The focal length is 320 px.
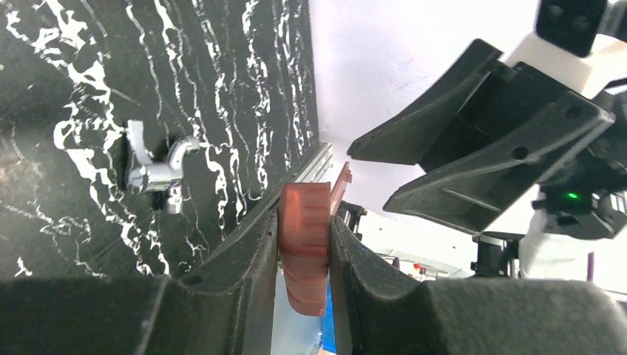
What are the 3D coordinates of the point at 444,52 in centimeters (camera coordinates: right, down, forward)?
(27.2, -25.5, 63.3)

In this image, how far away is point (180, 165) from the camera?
1.067ft

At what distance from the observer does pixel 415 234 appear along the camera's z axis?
1.700 ft

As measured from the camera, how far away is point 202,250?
1.324ft

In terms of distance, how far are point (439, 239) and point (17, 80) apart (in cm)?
53.1

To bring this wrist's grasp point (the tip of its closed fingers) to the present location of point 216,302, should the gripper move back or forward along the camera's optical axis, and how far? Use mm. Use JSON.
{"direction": "back", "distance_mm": 103}

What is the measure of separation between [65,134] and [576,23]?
349 millimetres

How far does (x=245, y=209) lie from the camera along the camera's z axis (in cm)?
49.0

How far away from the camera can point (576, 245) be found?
0.347 meters

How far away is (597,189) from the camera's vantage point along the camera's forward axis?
0.261 m

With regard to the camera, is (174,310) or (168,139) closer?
(174,310)

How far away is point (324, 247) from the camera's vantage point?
130 millimetres

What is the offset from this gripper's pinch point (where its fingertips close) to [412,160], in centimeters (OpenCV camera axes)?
(8.6, -3.3, 10.4)

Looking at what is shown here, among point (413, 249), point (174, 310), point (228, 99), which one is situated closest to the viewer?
point (174, 310)

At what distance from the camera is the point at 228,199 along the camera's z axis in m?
0.444

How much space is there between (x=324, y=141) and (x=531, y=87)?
25.13 inches

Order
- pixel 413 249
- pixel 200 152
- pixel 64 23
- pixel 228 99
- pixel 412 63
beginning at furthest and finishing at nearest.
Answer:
pixel 412 63, pixel 413 249, pixel 228 99, pixel 200 152, pixel 64 23

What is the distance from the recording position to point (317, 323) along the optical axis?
2.995 feet

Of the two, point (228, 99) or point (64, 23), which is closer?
point (64, 23)

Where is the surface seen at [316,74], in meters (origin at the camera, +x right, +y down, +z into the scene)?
(0.019, -0.239, 0.719)

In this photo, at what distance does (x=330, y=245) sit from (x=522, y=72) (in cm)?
18.3

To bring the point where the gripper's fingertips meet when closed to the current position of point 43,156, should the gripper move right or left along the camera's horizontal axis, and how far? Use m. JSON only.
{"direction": "left", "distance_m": 0.186}

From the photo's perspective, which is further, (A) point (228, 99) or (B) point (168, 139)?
(A) point (228, 99)

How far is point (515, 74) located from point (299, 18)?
18.93 inches

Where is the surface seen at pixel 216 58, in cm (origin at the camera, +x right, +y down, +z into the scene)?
(-11.2, -15.0, 38.9)

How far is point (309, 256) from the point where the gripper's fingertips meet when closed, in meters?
0.023

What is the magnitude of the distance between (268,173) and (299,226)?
41.7 centimetres
